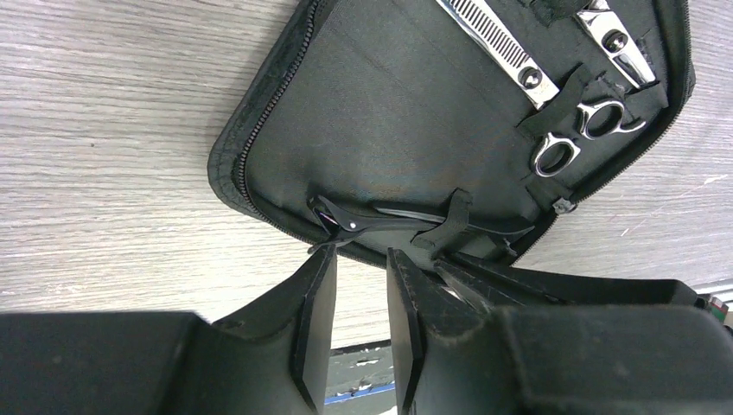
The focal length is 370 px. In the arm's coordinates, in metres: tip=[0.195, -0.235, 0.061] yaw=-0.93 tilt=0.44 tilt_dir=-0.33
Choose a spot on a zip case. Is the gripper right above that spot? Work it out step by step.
Zip case: pixel (438, 117)
Going straight down, the gripper lands at: (332, 206)
Gap right in the picture ≈ 0.055 m
Gap up in the picture ≈ 0.034 m
Picture right, in the arm's axes = (cos(yaw), sin(yaw)) = (cos(-0.93), sin(-0.93)) = (0.598, -0.802)
Picture up, in the arm's axes = (-sin(yaw), cos(yaw)) = (0.802, 0.598)
Move = gap right × picture right + gap up × picture up = 0.055 × (0.598, -0.802) + 0.034 × (0.802, 0.598) = (0.060, -0.024) m
New position = tip + move = (0.195, -0.235) + (0.060, -0.024) = (0.255, -0.259) m
Length of the move = √(0.060² + (-0.024)²) = 0.065 m
Lined up (within 0.02 m)? 0.065 ≥ 0.02, so no
